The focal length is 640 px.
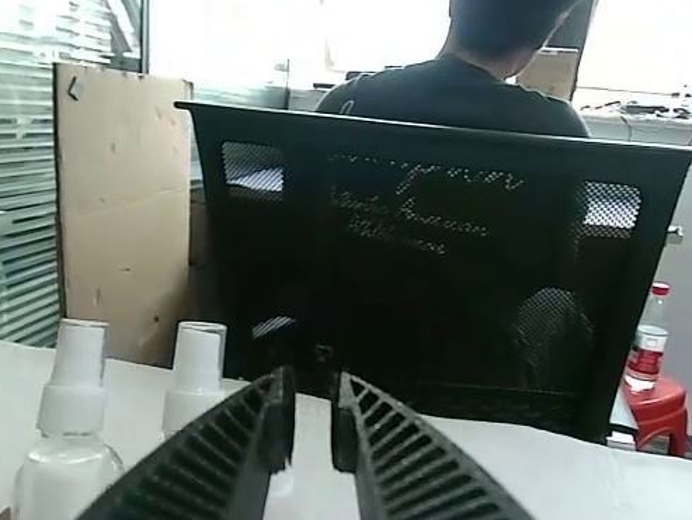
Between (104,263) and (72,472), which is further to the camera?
(104,263)

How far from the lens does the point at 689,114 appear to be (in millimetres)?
2078

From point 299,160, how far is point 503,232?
20.4 cm

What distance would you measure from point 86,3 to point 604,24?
1.68 meters

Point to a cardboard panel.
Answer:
(121, 215)

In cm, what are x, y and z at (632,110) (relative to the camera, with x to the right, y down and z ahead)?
(92.3, -48.2, 210.6)

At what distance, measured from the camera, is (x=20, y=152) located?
3.616 feet

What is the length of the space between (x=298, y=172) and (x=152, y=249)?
31.00 inches

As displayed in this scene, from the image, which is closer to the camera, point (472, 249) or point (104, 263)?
point (472, 249)

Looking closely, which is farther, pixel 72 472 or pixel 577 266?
pixel 577 266

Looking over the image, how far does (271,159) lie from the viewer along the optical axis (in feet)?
2.03

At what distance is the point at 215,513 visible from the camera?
0.09 metres

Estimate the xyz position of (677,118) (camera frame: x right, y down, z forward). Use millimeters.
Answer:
(1027, -437, 2027)

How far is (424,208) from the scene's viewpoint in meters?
0.61

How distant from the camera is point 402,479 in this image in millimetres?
96

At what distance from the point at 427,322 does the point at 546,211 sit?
15.8cm

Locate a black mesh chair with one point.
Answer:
(451,300)

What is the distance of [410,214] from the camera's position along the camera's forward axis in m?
0.61

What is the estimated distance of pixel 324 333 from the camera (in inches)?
26.44
